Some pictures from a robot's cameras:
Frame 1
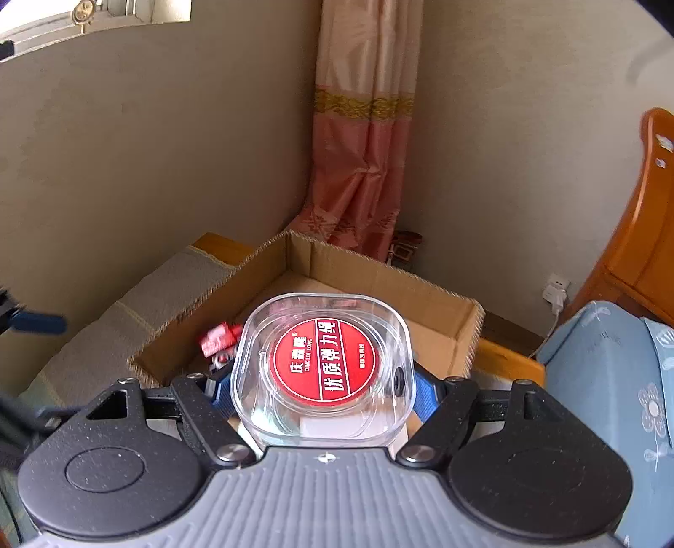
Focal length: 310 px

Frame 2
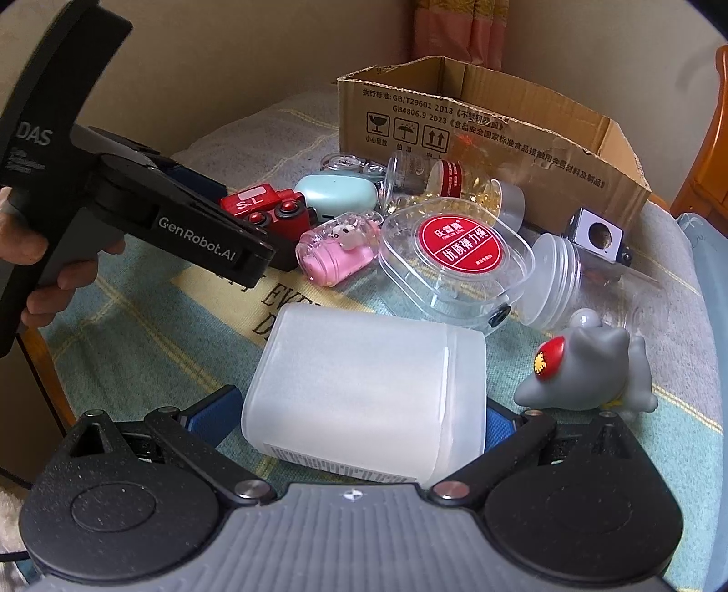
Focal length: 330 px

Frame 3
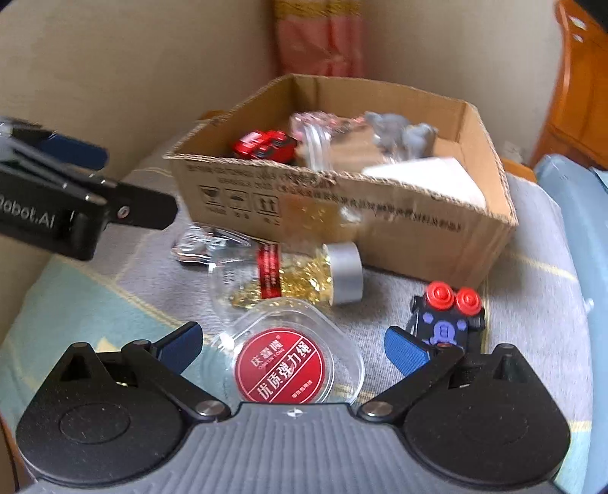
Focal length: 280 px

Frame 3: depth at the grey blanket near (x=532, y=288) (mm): 185
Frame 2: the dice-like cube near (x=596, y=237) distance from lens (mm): 168
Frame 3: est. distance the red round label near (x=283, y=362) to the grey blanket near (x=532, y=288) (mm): 226
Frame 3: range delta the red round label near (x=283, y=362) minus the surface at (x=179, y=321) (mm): -60
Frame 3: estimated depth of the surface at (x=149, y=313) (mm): 197
